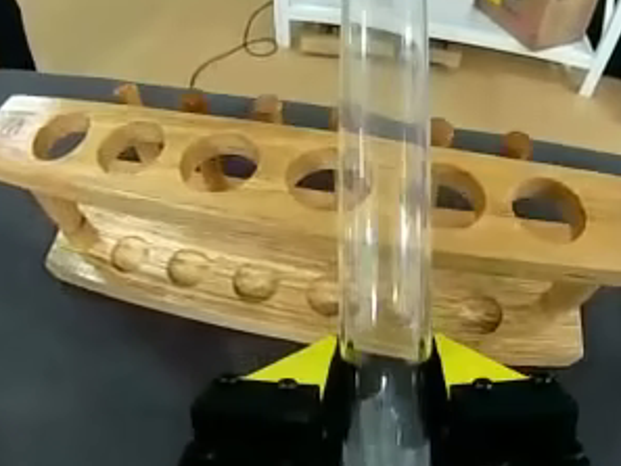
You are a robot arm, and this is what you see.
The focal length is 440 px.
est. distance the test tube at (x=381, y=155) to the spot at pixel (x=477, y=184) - 1.3 inches
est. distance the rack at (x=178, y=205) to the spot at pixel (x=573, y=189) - 4.2 inches
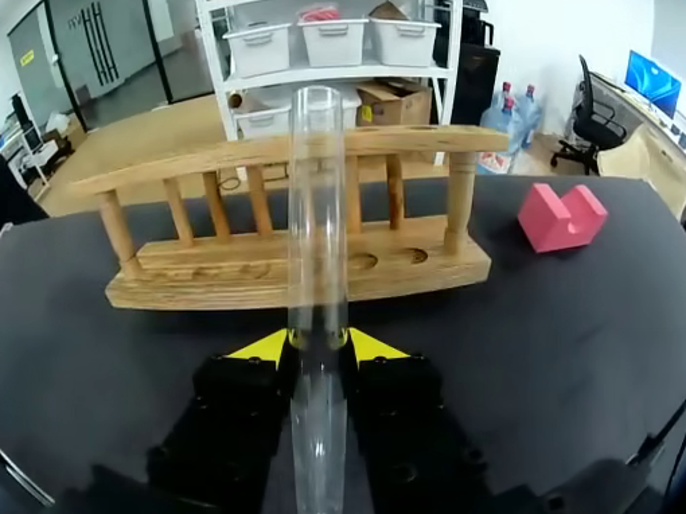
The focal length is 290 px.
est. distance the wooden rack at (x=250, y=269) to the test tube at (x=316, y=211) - 3.1 inches
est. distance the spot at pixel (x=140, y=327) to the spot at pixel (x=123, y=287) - 1.3 inches
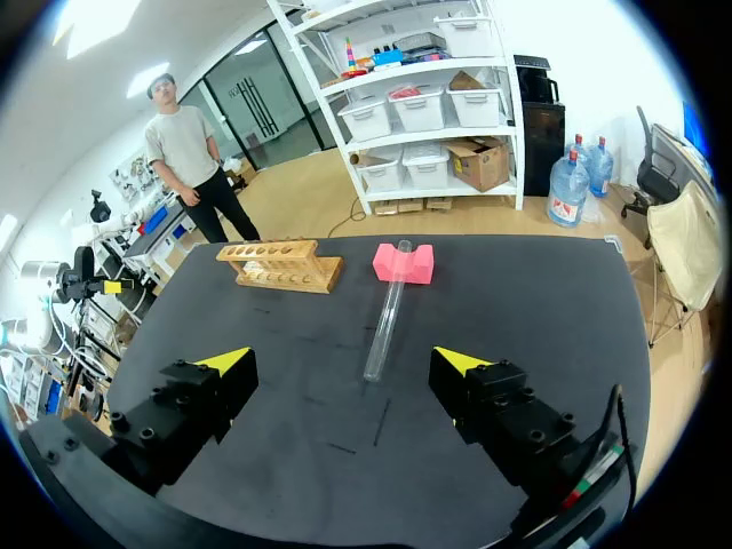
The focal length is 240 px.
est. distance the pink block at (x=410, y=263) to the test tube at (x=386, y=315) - 3.2 inches
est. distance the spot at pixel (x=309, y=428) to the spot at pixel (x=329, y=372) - 3.2 inches
